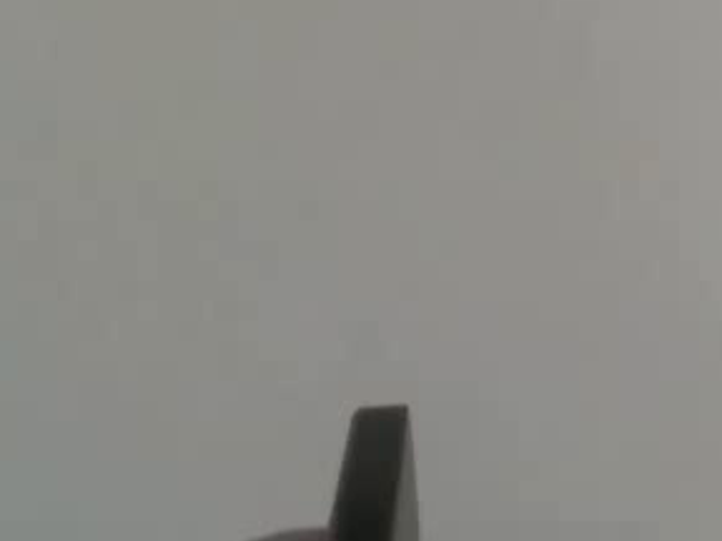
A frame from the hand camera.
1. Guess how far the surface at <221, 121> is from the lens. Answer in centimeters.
~34.1 centimeters
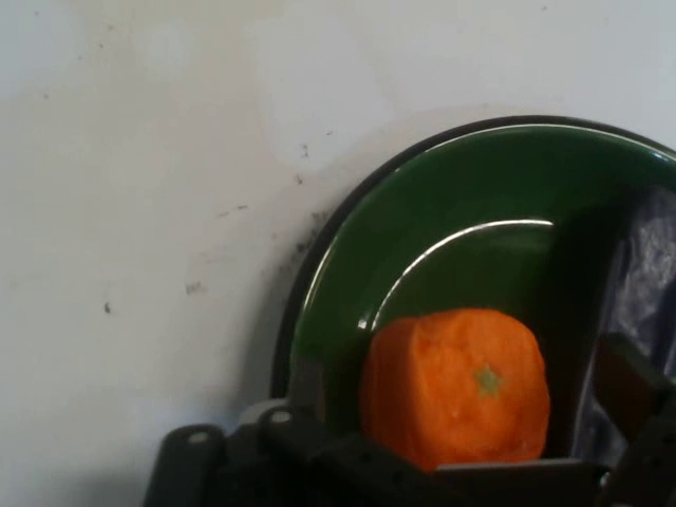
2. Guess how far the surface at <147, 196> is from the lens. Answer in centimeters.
~24.5 centimeters
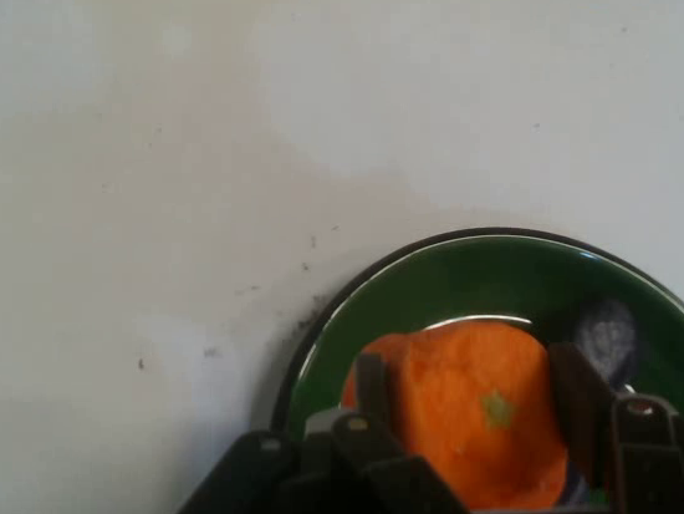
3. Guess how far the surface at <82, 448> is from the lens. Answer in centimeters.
~31.2 centimeters
